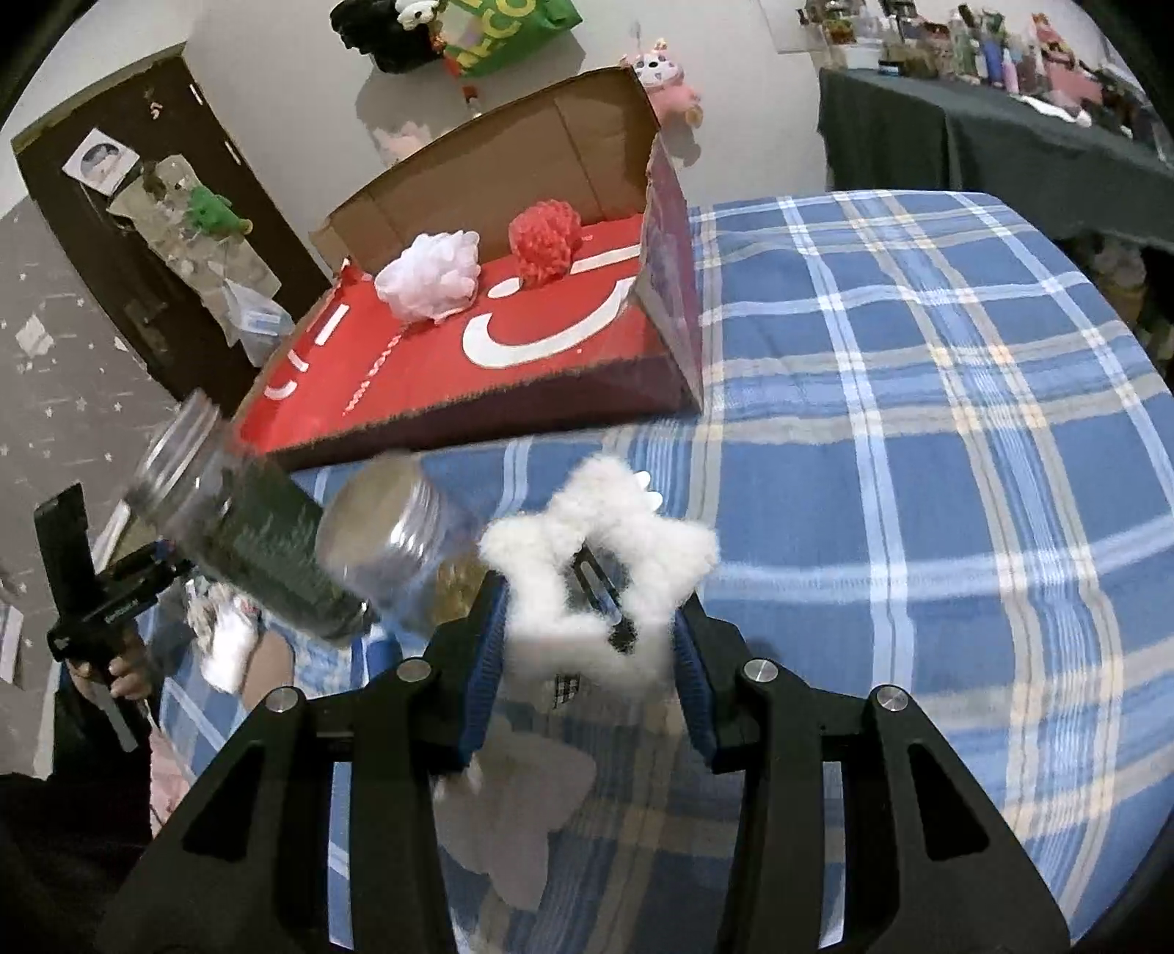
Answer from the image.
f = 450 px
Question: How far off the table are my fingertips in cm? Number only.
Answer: 2.3

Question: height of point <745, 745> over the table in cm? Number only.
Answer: 5.5

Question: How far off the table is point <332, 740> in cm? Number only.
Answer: 8.2

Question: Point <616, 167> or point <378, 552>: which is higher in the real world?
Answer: point <378, 552>

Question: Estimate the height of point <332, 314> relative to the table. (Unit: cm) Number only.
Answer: 4.7

